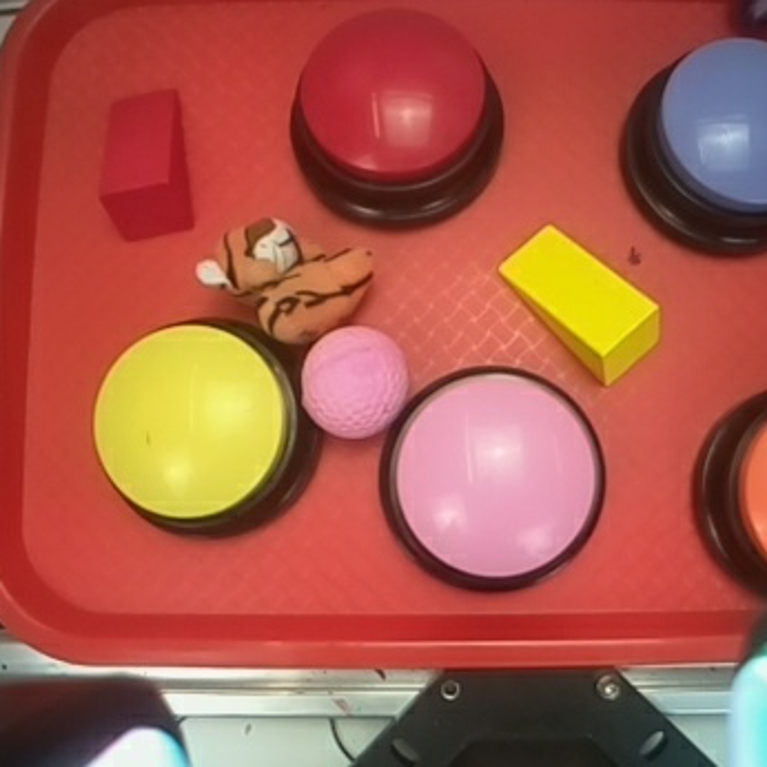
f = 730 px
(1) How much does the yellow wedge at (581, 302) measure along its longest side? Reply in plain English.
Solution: I make the yellow wedge at (581, 302) about 0.065 metres.
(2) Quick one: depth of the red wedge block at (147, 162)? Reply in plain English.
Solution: Approximately 0.281 metres.
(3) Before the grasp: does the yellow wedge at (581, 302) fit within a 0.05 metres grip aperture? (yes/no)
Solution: Yes.
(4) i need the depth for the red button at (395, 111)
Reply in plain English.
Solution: It's 0.270 metres away.
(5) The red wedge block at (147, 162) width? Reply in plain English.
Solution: Close to 0.032 metres.
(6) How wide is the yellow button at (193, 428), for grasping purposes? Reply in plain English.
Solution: I'd estimate 0.073 metres.
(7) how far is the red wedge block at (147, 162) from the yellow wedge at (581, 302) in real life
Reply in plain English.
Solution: Close to 0.179 metres.
